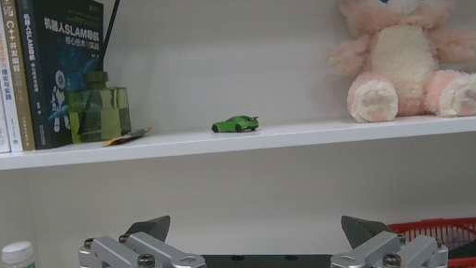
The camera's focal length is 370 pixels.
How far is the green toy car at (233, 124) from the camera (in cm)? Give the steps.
Physical size: about 7.9 cm
Edge pixels: (212, 124), (259, 124)
Apparent size = 259 - 212 = 47 px
Depth = focal length * physical size / apparent size = 370 * 7.9 / 47 = 62.2 cm
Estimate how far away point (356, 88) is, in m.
0.557
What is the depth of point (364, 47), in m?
0.625
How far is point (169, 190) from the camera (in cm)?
75.7
